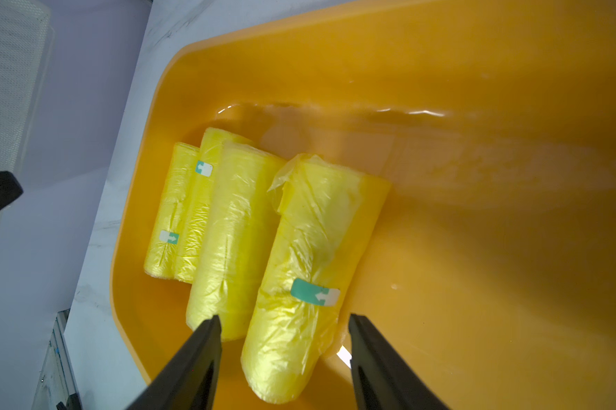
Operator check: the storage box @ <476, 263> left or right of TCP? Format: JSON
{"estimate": "right"}
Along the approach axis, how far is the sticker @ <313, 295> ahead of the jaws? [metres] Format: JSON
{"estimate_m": 0.031}
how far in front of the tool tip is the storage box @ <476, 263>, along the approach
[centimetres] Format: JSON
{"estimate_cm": 3.8}
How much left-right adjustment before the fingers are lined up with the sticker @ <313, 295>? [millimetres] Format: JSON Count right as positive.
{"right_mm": 16}
